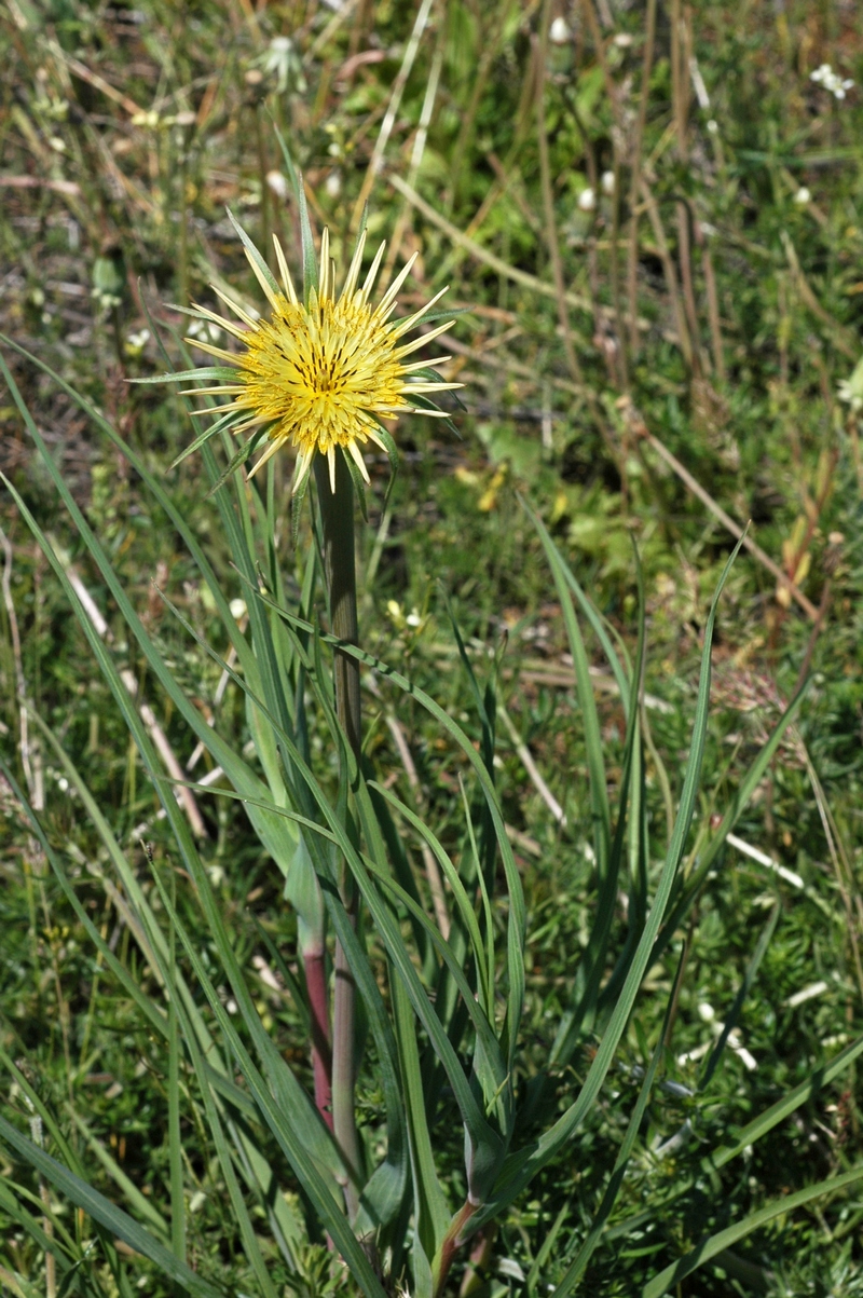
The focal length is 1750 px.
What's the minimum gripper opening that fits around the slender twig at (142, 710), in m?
0.003 meters.
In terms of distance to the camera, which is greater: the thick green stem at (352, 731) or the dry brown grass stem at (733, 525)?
The dry brown grass stem.
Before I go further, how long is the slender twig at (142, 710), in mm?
88 millimeters.
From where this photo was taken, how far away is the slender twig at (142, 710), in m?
0.512 meters.
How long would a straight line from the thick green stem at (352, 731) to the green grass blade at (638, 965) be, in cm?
6.4 centimeters.
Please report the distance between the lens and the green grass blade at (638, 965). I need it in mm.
305 millimeters.
